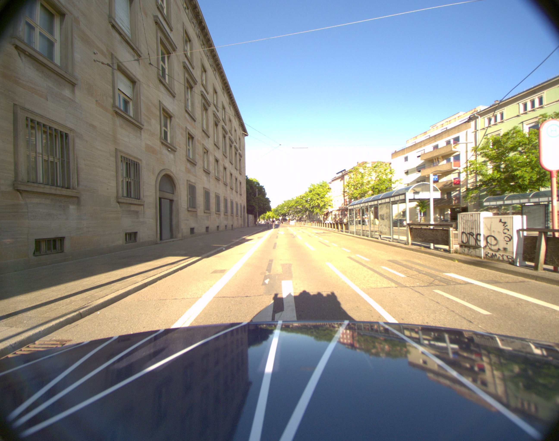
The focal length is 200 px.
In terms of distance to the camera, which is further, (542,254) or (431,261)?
(431,261)

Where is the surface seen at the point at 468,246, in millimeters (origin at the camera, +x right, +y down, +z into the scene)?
(6215, 773, 6505)

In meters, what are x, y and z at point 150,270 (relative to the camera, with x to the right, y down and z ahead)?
(-4.29, 1.58, 6.49)

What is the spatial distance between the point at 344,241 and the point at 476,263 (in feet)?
25.1

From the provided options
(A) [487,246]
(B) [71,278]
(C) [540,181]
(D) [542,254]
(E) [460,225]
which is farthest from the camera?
(C) [540,181]

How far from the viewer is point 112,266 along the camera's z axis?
6868 mm

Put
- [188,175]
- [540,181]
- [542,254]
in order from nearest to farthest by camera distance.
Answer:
[542,254] < [188,175] < [540,181]

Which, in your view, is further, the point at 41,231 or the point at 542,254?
the point at 41,231

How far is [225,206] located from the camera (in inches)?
1008

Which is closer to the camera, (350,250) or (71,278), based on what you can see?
(71,278)

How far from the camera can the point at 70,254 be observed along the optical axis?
6900 millimetres

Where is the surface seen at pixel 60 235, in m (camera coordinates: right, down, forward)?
(-7.44, 0.43, 6.64)

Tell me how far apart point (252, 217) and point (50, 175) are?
44.6m

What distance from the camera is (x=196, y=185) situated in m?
17.1

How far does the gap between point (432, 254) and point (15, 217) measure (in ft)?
44.8

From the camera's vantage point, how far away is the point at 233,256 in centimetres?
937

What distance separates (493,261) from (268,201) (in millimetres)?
57084

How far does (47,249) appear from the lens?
646 cm

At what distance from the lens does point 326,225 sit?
90.5 feet

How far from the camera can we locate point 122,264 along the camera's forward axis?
7310 millimetres

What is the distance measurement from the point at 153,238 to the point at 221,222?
12803 millimetres

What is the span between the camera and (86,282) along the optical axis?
5.19 meters

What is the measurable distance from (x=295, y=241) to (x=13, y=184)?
1288cm
